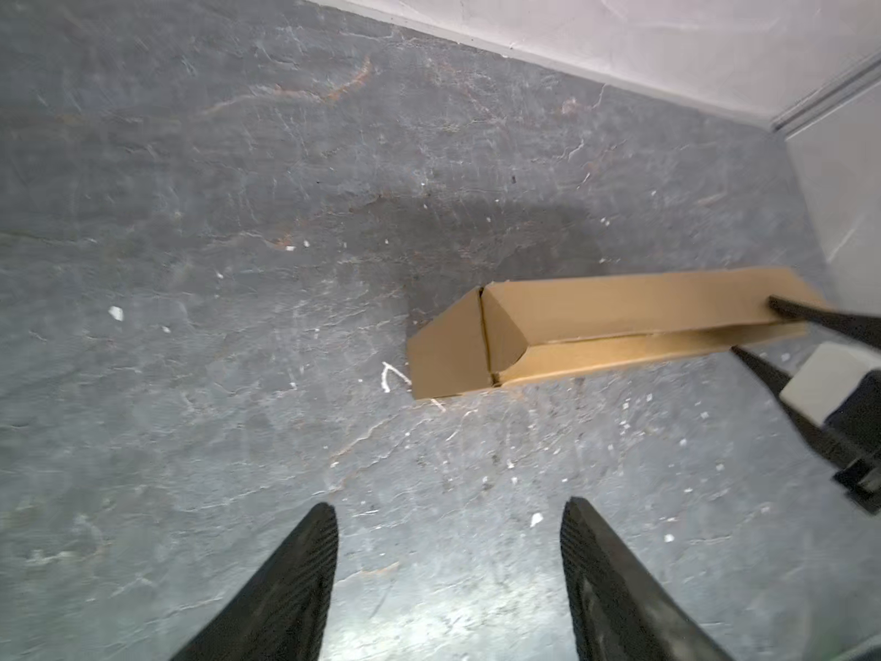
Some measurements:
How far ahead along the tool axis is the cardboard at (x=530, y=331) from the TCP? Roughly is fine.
about 0.10 m
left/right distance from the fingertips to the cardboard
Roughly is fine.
right: 0.04 m
